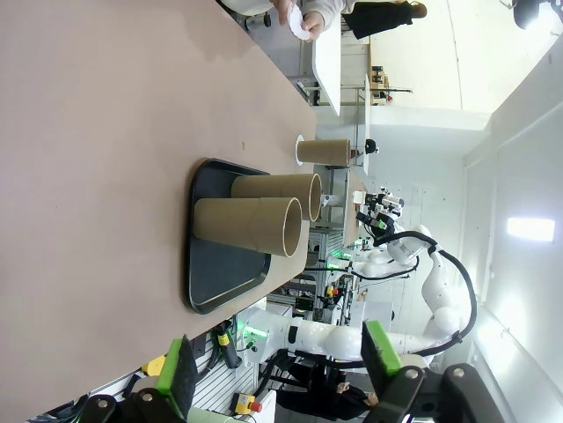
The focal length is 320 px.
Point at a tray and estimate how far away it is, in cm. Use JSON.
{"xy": [220, 272], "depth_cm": 58.8}
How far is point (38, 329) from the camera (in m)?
0.239
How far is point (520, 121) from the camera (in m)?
2.740
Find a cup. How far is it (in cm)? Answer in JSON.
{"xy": [265, 225], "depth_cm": 42.7}
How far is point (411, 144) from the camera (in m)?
3.994
